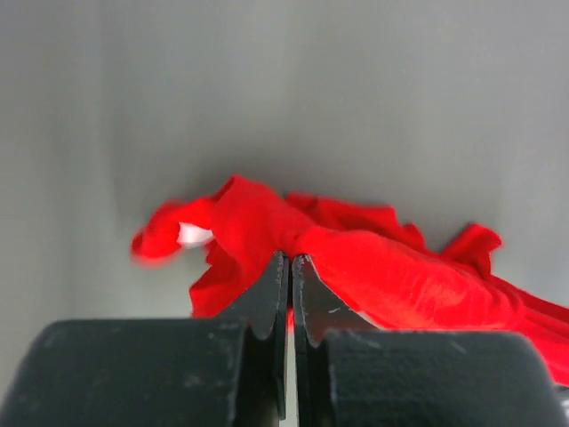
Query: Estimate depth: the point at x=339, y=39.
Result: 30.9 centimetres
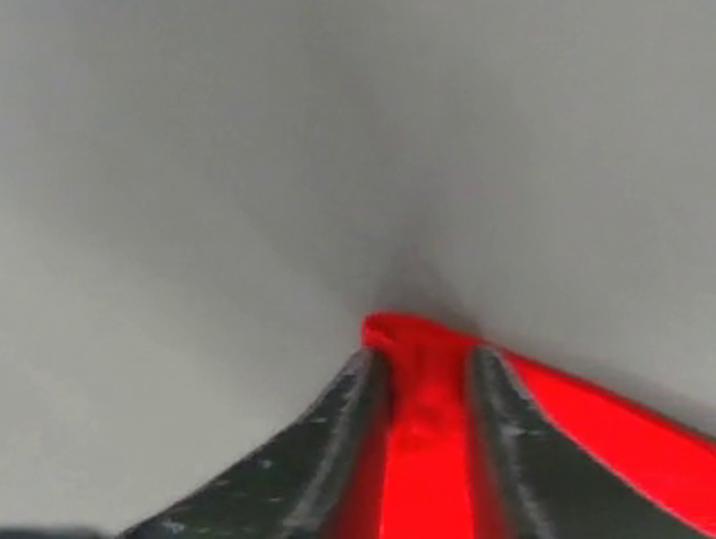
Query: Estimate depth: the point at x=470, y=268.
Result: 14.2 centimetres
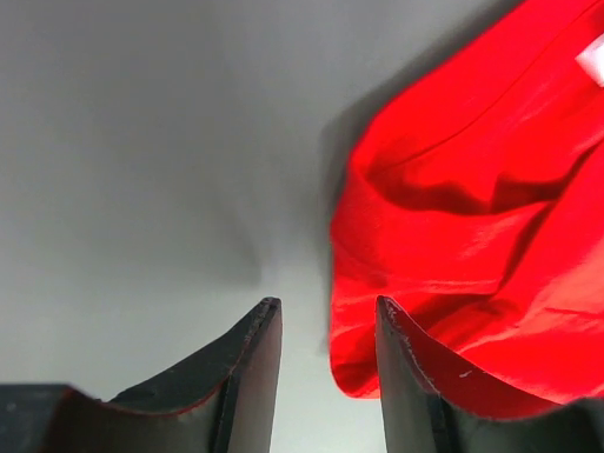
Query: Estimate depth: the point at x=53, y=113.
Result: 11.0 centimetres
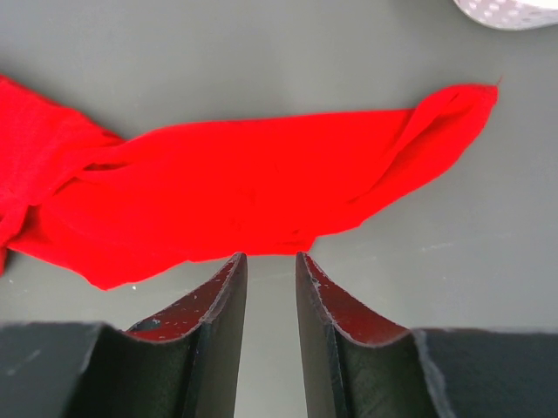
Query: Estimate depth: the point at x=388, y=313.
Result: 27.0 centimetres
